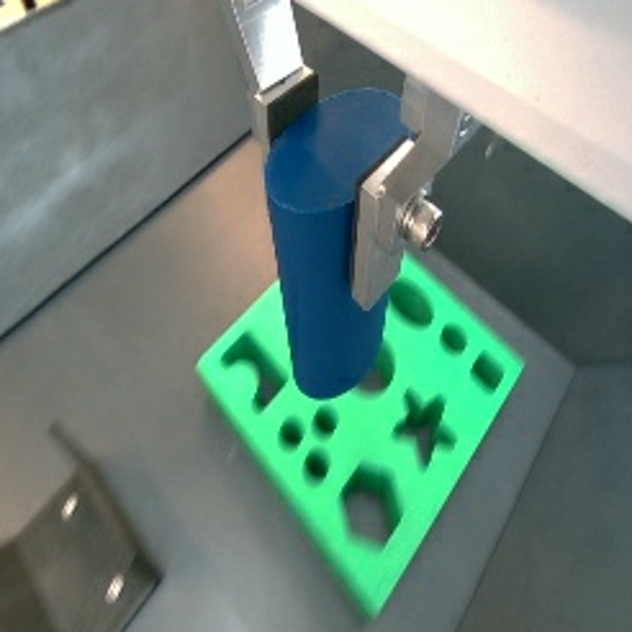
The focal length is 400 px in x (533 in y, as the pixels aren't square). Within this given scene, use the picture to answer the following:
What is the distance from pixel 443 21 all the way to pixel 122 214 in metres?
0.525

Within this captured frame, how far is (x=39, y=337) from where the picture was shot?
1.487 feet

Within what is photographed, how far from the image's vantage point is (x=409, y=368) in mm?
392

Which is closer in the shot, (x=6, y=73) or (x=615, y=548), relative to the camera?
(x=615, y=548)

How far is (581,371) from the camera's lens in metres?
0.445

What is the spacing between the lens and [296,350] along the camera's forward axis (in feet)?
0.549

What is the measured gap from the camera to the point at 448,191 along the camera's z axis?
1.573 feet

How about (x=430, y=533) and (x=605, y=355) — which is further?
(x=605, y=355)

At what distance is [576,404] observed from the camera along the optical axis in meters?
0.418

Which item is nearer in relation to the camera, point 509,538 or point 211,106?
point 509,538

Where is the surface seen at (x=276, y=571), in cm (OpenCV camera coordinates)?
(-3.6, 17.3, 36.0)

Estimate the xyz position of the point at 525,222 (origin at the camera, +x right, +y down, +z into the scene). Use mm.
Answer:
(225, -76, 430)

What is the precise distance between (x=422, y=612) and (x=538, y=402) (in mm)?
212

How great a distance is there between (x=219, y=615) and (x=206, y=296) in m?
0.258

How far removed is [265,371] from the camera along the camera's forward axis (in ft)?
1.395

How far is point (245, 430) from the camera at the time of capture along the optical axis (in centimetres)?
36.1

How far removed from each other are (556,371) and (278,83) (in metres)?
0.438

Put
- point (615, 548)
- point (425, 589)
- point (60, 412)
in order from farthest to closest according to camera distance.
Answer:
point (60, 412), point (425, 589), point (615, 548)

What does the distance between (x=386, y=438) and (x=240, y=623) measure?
0.175m

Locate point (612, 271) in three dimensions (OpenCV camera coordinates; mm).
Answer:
(289, -33, 390)

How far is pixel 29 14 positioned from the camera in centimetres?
45.4

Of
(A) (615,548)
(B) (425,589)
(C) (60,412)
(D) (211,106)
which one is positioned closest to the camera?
(A) (615,548)

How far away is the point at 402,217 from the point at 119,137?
512 mm
